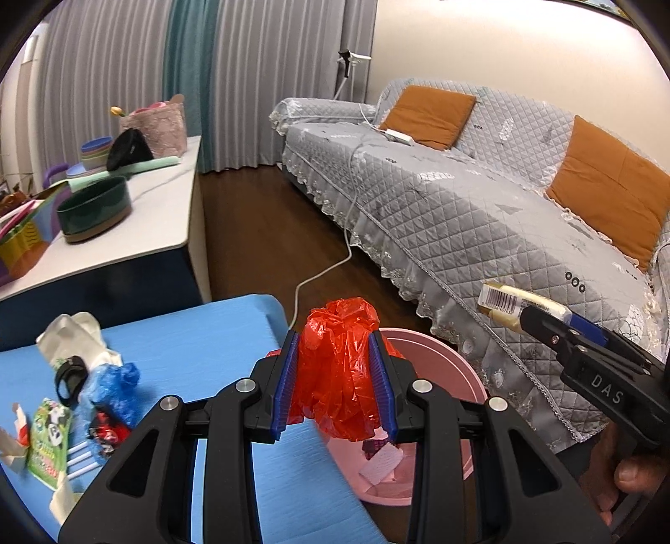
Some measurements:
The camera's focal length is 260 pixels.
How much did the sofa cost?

The photo can't show that.

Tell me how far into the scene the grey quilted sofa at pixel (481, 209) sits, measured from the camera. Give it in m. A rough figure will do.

0.47 meters.

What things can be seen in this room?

There is a grey quilted sofa with orange cushions, a blue-topped table with assorted litter, a pink bin, a white-topped table with a green bowl, curtains, a white cable, and grippers, one with a red plastic bag.

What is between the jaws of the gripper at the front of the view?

A crumpled red plastic bag.

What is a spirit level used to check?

Whether a surface is level or upright.

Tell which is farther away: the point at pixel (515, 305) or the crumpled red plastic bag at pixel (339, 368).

The point at pixel (515, 305).

